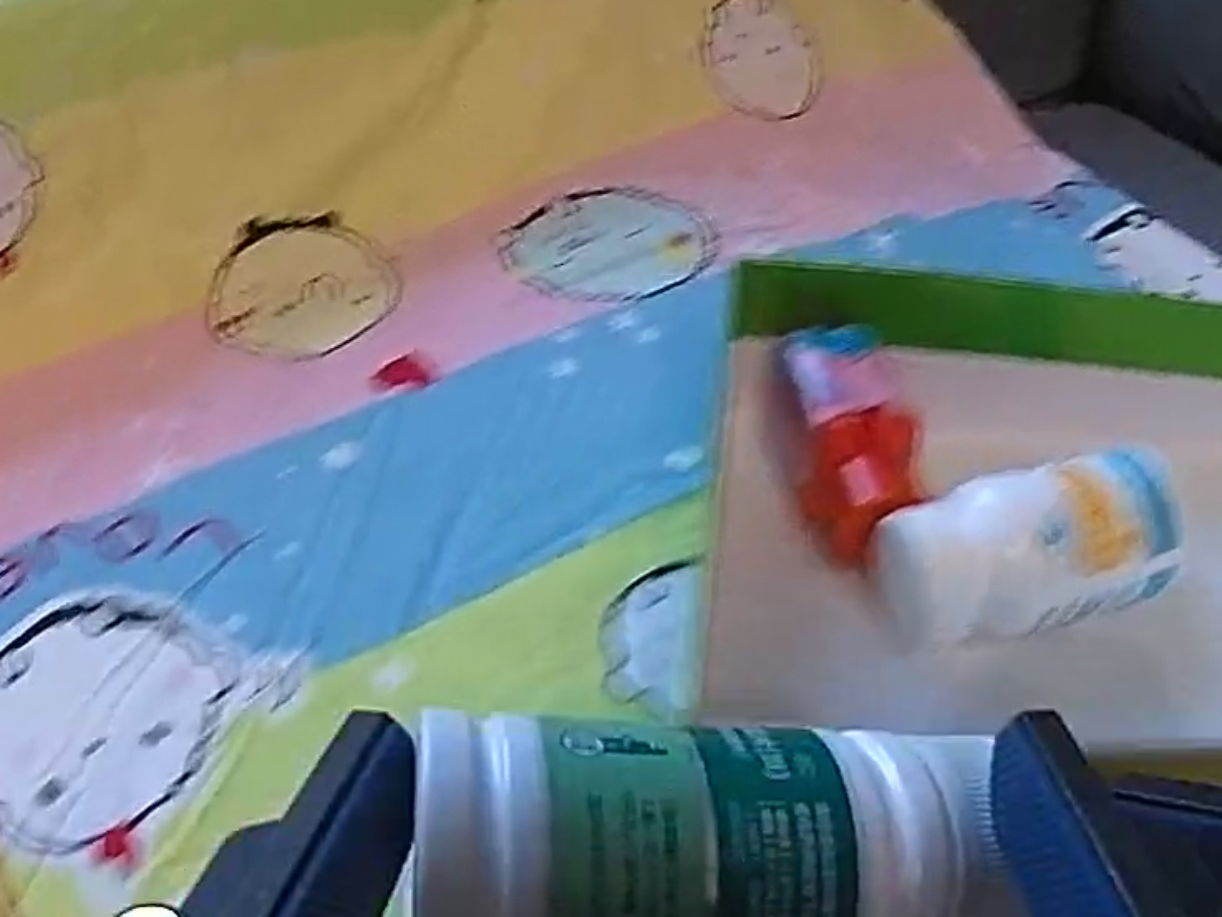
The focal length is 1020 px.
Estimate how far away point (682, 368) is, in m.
0.42
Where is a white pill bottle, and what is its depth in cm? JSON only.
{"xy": [592, 871], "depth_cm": 9.8}
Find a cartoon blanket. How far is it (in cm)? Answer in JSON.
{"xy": [178, 324], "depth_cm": 44.2}
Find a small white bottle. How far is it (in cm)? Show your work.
Position in the image: (1043, 548)
Opposite edges: (1010, 473), (1045, 631)
Size in pixels = sqrt((1045 - 1010)^2 + (631 - 473)^2) = 162 px
True size: about 5.0 cm
Depth = focal length * true size / size in pixels = 1020 * 5.0 / 162 = 31.5 cm
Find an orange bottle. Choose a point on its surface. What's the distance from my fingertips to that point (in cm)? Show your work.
Where the fingertips would meet: pixel (718, 736), depth: about 13.1 cm
Orange bottle: pixel (859, 436), depth: about 32.7 cm
Forward = object depth - fingertip depth = 32.7 - 13.1 = 19.6 cm
Right of the fingertips: about 4.5 cm
Down from the fingertips: about -4.6 cm
Distance = sqrt(forward^2 + right^2 + down^2) = sqrt(19.6^2 + 4.5^2 + (-4.6)^2) = 20.6 cm
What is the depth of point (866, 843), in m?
0.11
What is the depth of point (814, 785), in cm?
11.2
